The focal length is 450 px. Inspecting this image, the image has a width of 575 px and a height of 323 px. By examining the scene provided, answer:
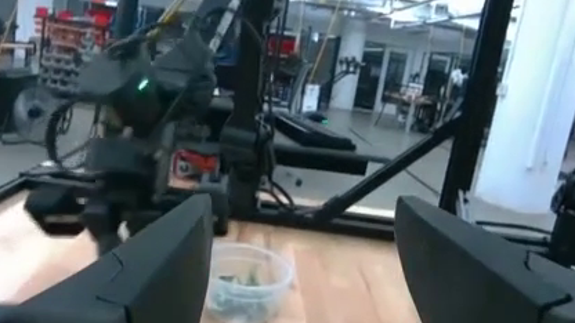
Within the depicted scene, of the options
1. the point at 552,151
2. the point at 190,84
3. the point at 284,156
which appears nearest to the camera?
the point at 190,84

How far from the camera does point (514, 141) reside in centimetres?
354.7

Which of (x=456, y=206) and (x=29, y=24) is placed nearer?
(x=456, y=206)

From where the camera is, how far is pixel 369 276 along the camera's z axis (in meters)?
0.643

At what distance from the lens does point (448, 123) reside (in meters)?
0.737

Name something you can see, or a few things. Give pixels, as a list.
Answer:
- round clear bin (249,282)

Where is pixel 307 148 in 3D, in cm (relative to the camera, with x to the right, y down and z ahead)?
(4.9, -3.5, 113.9)

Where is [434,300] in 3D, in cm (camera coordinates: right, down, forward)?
(2.8, 2.7, 9.0)

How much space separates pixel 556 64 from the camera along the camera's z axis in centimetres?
337.2

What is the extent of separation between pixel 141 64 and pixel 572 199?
75.9 cm

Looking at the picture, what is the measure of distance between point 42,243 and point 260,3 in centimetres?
43.6

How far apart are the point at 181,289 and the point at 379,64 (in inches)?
192.45

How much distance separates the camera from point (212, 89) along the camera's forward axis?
0.520 meters

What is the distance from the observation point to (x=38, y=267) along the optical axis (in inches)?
19.74

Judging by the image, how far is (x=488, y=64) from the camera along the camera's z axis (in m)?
0.675

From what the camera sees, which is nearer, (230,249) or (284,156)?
(230,249)

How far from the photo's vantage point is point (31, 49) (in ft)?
13.320

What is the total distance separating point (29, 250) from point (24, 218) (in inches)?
3.90
